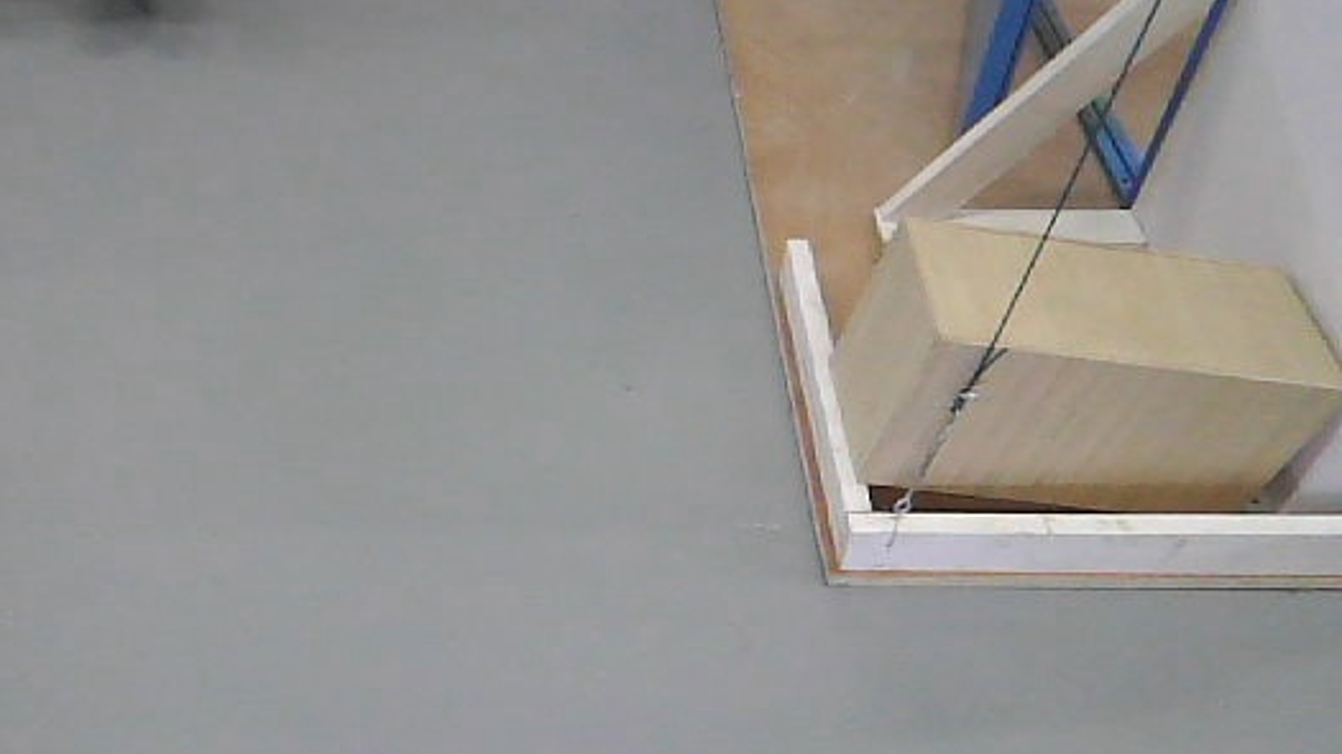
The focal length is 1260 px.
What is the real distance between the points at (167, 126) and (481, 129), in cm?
57.1
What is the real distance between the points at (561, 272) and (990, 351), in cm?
76.1
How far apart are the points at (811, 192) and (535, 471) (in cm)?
72.4
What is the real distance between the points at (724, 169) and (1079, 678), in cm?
104.7
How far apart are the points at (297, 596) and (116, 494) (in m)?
0.311
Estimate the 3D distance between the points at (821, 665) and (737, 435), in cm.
36.4
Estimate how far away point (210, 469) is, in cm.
168.5
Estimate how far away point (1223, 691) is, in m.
1.472
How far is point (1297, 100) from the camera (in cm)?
148.4
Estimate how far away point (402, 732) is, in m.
1.437
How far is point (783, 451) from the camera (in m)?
1.689
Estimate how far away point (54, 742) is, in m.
1.448
